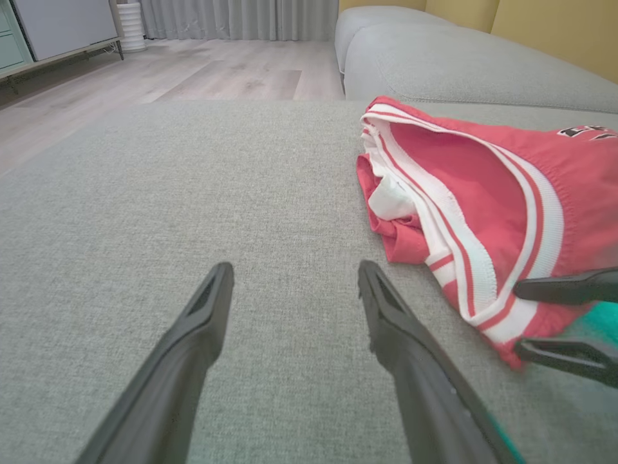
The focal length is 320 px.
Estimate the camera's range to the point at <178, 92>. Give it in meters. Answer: About 1.708 m
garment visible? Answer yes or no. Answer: Yes
